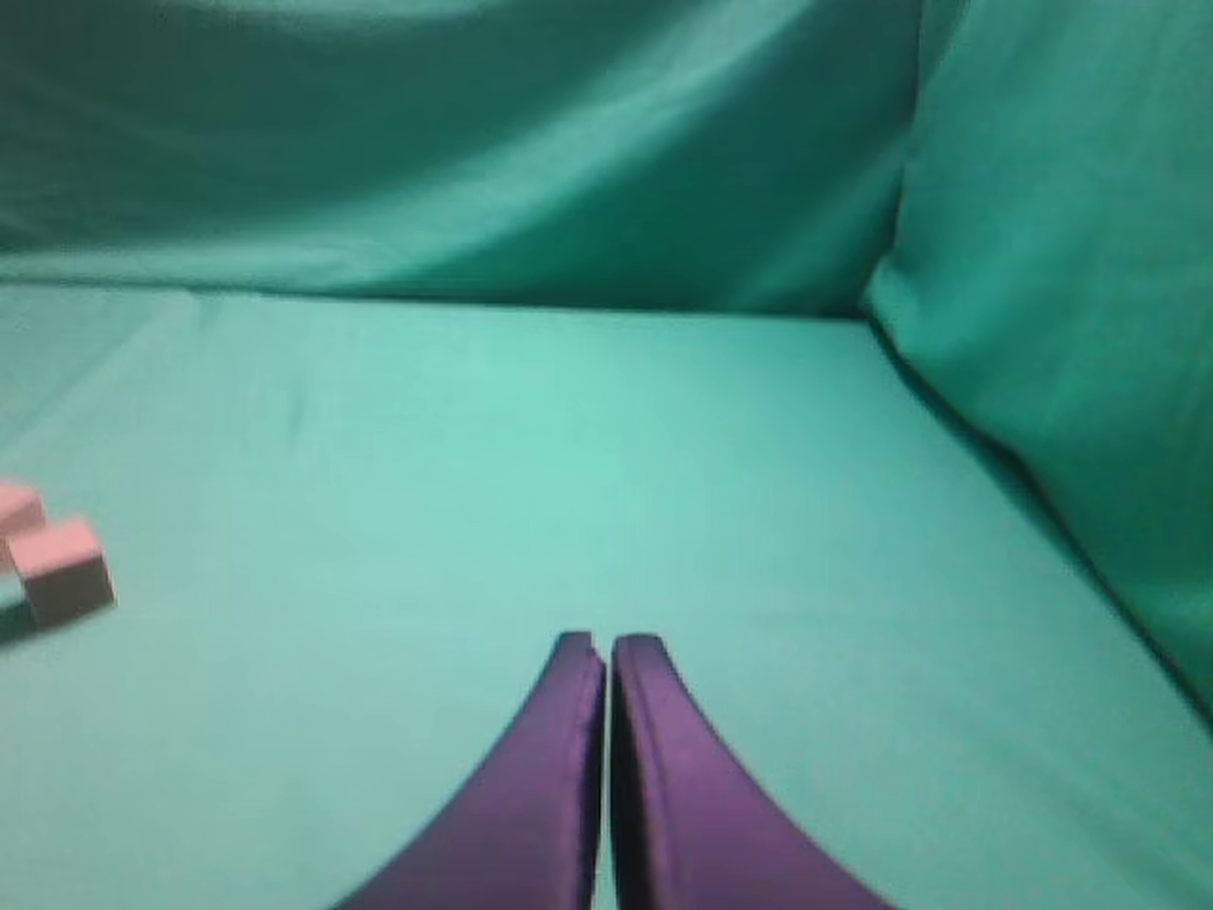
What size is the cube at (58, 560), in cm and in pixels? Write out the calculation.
Real size ≈ 4.1 cm
Opposite edges: (45, 525), (80, 616)
Apparent size = √((80 − 45)² + (616 − 525)²) = 97 px
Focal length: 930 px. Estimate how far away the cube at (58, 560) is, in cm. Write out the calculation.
Distance from the camera = focal length × real size / apparent size = 930 × 4.1 / 97 = 39.3 cm
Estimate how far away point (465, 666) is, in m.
0.37
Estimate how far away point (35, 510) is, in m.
0.42
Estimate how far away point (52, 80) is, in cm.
69.2
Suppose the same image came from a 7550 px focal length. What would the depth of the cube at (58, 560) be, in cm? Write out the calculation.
Distance from the camera = focal length × real size / apparent size = 7550 × 4.1 / 97 = 319.1 cm
